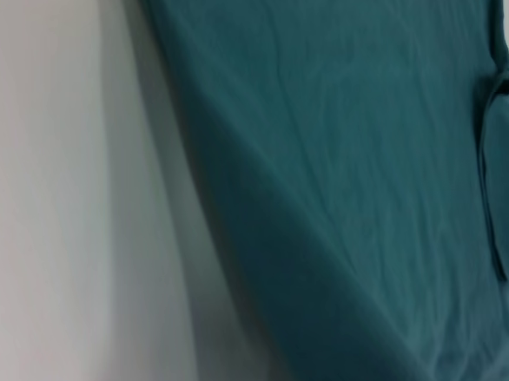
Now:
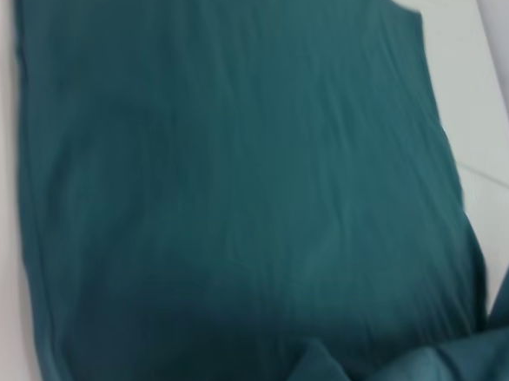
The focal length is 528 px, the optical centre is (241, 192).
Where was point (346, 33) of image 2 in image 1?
out of view
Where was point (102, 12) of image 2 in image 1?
out of view
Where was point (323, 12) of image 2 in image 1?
out of view
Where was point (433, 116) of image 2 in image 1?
out of view
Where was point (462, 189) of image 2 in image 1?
out of view
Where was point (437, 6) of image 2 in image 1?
out of view
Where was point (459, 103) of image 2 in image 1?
out of view
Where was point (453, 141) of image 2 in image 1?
out of view
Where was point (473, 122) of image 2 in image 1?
out of view
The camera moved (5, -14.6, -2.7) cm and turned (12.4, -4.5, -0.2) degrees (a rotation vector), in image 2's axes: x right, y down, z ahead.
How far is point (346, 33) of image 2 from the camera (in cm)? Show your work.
Match in image 1: out of view, so can't triangulate
Estimated depth ≈ 53.7 cm
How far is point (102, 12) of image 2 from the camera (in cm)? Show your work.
Match in image 1: out of view, so can't triangulate
Estimated depth ≈ 31.8 cm
